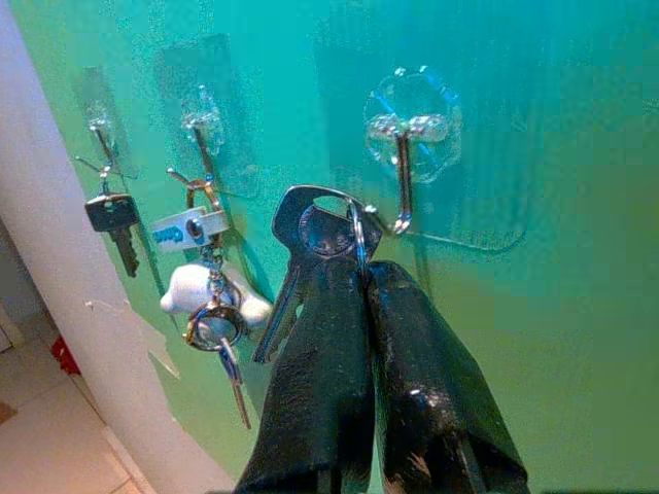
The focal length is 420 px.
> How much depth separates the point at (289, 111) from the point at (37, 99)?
6.8 in
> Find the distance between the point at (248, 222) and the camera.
6.5 in
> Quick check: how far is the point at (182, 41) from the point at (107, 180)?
5.2 in
